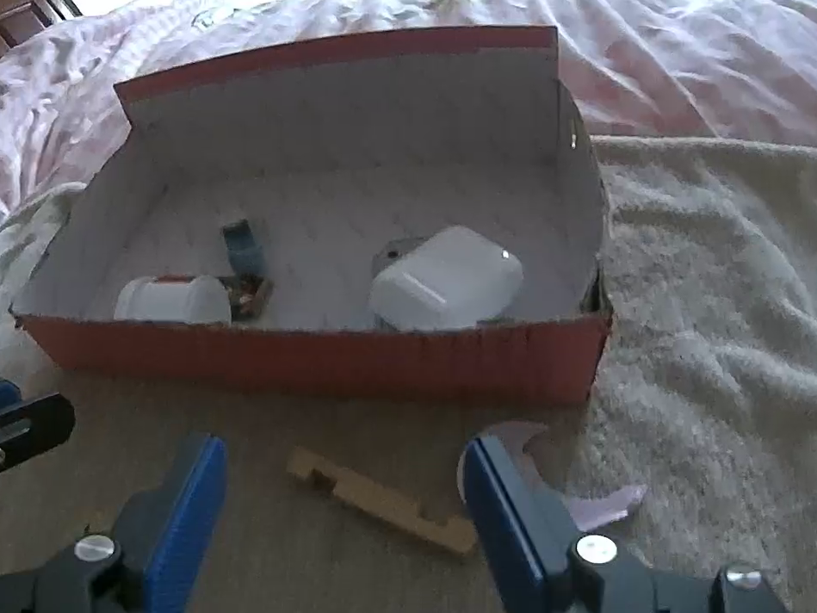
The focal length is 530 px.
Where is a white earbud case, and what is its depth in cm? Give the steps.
Pixel: (446, 281)
Opposite edges: (370, 288), (522, 269)
Span in pixels = sqrt((522 - 370)^2 + (288 - 269)^2) = 153 px
Real span: about 5.9 cm
Depth = focal length * real span / span in pixels = 530 * 5.9 / 153 = 20.4 cm
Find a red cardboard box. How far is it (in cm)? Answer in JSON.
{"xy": [330, 363], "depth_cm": 19.5}
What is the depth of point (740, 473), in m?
0.15
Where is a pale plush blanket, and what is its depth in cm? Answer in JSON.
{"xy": [752, 307], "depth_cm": 19.3}
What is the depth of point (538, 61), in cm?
23.7
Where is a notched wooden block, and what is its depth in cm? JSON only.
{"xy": [386, 501], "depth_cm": 17.5}
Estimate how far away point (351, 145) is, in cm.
31.3
